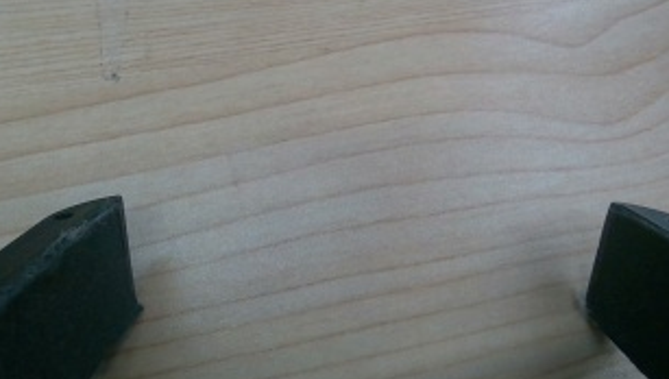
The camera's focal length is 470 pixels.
[request] Report the depth value at the spot at pixel (530,107). (Unit: centimeters) Number only.
[reply] 12
[request] distance camera the spot at pixel (55,249)
(Unit: centimeters) Number only.
[reply] 6
[request] Give me the range from the camera to the spot at pixel (365,323). (Unit: centimeters) Number only.
[reply] 10
